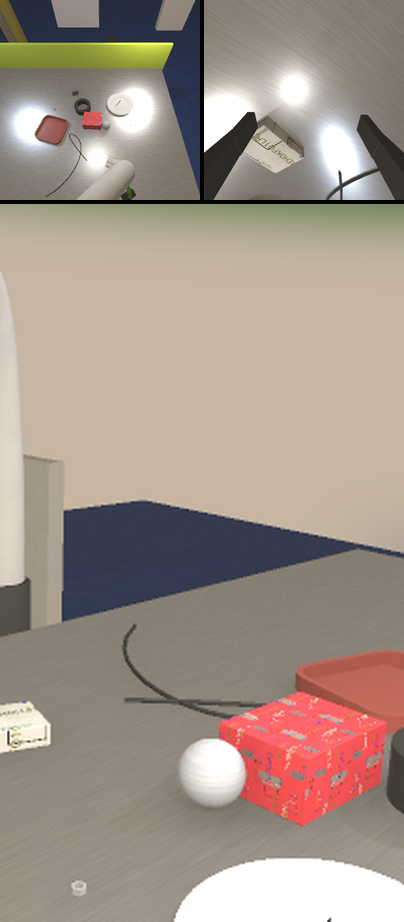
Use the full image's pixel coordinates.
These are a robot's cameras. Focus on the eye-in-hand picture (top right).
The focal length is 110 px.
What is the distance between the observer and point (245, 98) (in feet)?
0.49

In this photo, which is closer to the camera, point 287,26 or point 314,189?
point 287,26

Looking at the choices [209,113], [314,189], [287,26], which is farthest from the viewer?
[314,189]

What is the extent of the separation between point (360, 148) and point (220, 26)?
25.8 centimetres

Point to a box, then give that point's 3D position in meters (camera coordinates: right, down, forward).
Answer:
(273, 146), at (-0.042, 0.066, 0.163)

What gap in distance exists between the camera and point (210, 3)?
104 millimetres

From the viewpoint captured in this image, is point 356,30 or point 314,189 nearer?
point 356,30

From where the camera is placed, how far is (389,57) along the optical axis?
0.13 metres

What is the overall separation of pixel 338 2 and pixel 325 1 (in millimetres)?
12

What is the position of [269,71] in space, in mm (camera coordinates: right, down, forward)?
(-39, -33, 133)

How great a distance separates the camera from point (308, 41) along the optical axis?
0.392 feet

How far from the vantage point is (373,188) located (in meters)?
0.27

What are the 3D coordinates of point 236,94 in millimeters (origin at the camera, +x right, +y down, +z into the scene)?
(-84, -7, 146)

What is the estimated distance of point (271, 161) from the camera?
0.18 metres

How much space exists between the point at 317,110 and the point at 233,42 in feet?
0.41

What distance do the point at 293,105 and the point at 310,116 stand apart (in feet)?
0.10

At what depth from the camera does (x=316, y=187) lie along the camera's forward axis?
0.855 ft

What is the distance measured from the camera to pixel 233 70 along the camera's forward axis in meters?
0.13
